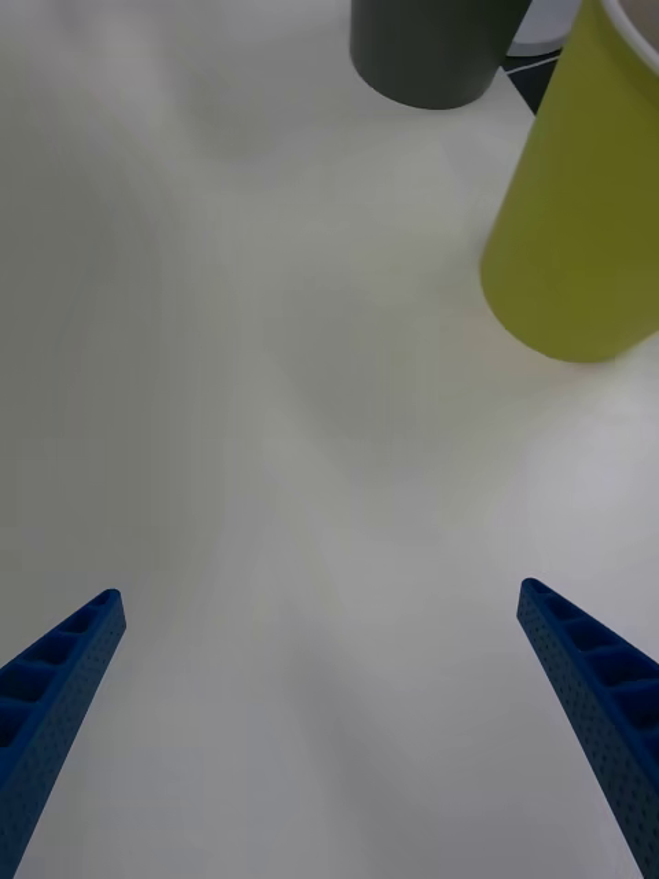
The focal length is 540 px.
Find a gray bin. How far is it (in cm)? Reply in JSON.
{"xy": [430, 56], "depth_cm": 49.1}
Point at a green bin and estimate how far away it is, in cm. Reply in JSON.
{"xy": [577, 232], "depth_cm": 33.8}
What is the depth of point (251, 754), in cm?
32.4
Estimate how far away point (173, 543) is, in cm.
36.3
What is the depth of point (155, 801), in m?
0.307
